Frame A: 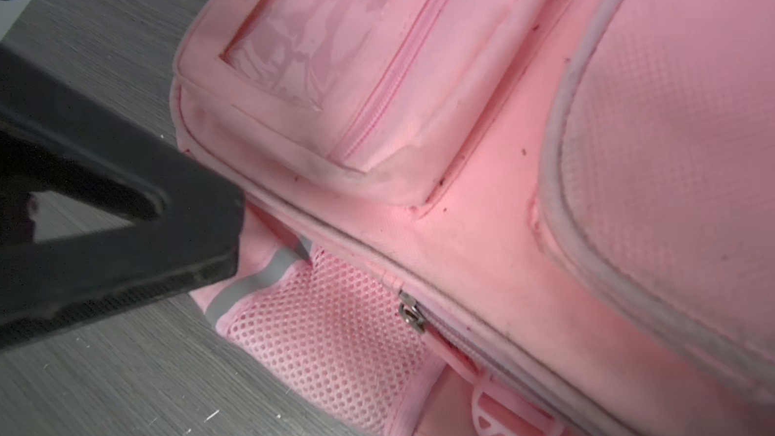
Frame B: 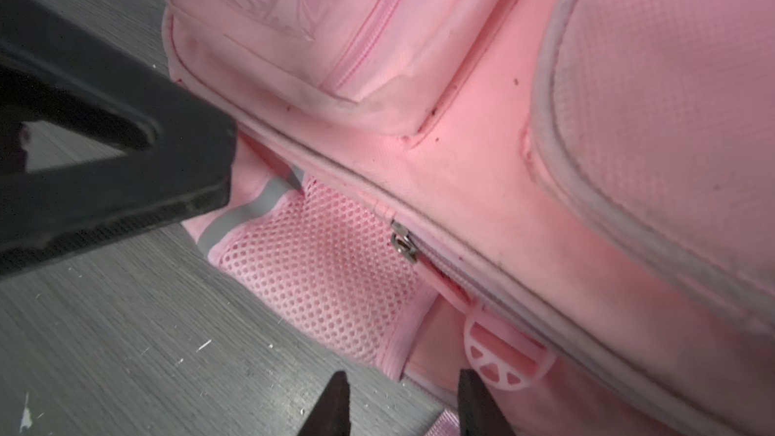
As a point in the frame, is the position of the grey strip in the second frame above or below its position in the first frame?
above
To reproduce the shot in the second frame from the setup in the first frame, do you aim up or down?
down
